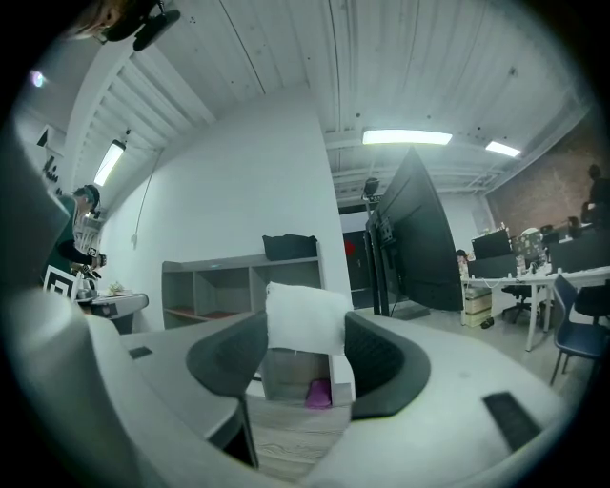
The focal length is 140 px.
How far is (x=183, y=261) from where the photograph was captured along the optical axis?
73.2 cm

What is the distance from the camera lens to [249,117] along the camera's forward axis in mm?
937

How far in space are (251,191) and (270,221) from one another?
0.757 ft

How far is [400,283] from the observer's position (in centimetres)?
80.1

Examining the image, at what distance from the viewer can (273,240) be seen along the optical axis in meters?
0.58

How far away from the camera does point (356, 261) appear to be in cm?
333.4

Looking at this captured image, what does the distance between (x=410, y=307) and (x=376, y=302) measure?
2493 mm

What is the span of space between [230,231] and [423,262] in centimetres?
98.2

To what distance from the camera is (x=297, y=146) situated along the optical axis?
0.75 m

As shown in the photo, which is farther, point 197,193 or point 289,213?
point 197,193

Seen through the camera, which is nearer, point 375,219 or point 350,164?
point 375,219

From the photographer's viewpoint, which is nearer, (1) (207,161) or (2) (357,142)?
(1) (207,161)

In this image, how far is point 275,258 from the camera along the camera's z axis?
1.780 ft

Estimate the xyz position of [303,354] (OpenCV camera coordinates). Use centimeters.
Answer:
(-0.8, 50.0, 52.3)

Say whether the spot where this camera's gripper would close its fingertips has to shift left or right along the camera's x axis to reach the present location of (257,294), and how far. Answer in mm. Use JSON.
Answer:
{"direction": "left", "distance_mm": 175}

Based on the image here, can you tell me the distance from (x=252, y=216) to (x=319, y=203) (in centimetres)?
34.8

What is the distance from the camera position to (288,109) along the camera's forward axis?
87.1 cm

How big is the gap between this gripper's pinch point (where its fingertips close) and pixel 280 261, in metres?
0.40

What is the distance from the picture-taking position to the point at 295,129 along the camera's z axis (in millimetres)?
795

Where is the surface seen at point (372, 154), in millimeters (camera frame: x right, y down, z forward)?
(1022, -1291, 1879)

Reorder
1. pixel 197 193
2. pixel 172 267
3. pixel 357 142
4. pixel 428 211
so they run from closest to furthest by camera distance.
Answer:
pixel 428 211
pixel 172 267
pixel 197 193
pixel 357 142

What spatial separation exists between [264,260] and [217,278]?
0.25 metres

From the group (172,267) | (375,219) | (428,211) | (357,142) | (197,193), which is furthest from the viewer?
(357,142)

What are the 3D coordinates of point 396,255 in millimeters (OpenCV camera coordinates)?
(594, 108, 830)

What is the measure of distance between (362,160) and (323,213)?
6.483 feet

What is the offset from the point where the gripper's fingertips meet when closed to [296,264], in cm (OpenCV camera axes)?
(-2.3, 3.8, 39.8)

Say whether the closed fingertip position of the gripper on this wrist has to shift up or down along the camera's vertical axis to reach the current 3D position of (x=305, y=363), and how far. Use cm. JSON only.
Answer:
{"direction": "down", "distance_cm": 49.3}
